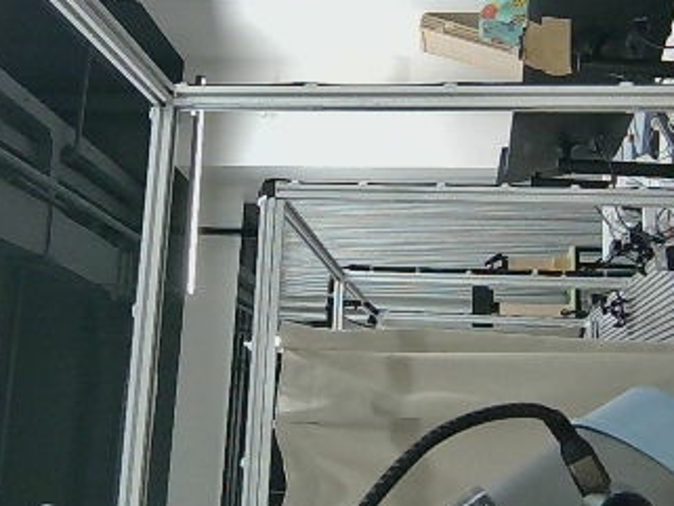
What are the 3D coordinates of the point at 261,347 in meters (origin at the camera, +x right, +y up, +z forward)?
(-0.150, -0.187, 1.932)

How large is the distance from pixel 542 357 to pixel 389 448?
0.34 metres

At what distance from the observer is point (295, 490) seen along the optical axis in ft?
6.21

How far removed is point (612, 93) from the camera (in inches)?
52.18

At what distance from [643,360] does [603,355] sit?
71 mm

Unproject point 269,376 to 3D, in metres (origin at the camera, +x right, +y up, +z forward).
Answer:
(-0.133, -0.245, 1.931)

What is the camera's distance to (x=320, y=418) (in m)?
1.88

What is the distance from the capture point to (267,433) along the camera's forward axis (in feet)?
6.29

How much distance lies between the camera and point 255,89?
1.40m

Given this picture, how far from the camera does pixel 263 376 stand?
6.326 ft

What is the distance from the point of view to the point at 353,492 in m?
1.88

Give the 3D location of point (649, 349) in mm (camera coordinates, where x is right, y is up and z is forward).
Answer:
(583, -180, 1828)

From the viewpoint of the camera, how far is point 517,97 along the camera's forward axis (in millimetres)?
1348

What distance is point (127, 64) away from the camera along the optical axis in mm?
1246
